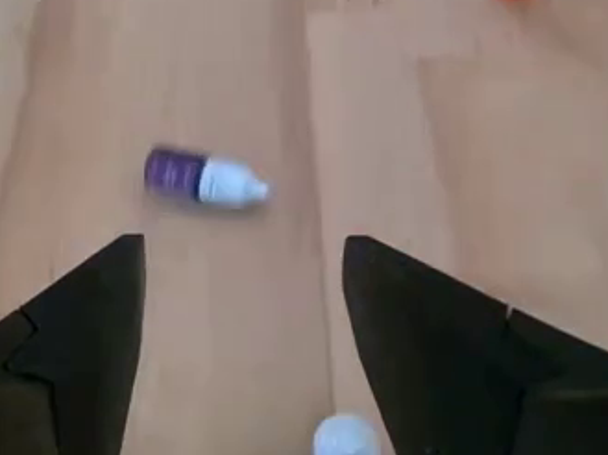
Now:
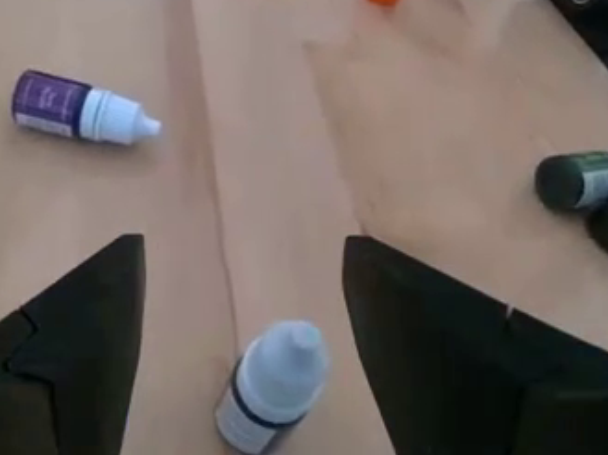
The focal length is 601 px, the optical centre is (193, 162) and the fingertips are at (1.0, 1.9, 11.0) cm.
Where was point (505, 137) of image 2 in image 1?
out of view
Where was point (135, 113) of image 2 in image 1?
[245, 180]
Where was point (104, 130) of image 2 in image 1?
[219, 199]
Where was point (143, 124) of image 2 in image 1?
[252, 189]
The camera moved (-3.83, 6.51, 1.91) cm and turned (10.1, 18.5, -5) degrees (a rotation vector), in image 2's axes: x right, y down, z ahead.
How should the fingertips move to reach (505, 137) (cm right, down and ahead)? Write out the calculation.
Same point in image 1: out of view, so can't triangulate
Estimated depth ≈ 25.1 cm
Right of the camera ≈ 13.2 cm
Down from the camera ≈ -1.0 cm
From the fingertips = (right, down, depth) - fingertips = (13.2, -1.0, 25.1) - (1.0, 1.9, 11.0) = (12.2, -2.9, 14.1) cm
Would closing now pinch that exact spot? no
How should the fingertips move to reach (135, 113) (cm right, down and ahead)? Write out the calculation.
Same point in image 1: (245, 180)
Lens distortion: small
Corrected for the turn = (245, 180) rotated by (-10.1, -18.5, 5) degrees = (40, 286)
Disparity in y = 286 - 113 = 173 px
Pixels from centre = 286 - 162 = 124 px
Depth = (focal length × move down - pixels from centre × move ahead) / disparity = (601 × 6.51 - 124 × 1.91) / 173 = (3912.51 - 236.84) / 173 = 3675.67 / 173 = 21.2 cm
Right of the camera = (x - centre x) × depth / focal length = (135 - 193) × 21.2 / 601 = -2.0 cm
Down from the camera = (y - centre y) × depth / focal length = (113 - 162) × 21.2 / 601 = -1.7 cm
From the fingertips = (right, down, depth) - fingertips = (-2.0, -1.7, 21.2) - (1.0, 1.9, 11.0) = (-3.0, -3.6, 10.2) cm
Would closing now pinch that exact spot? no
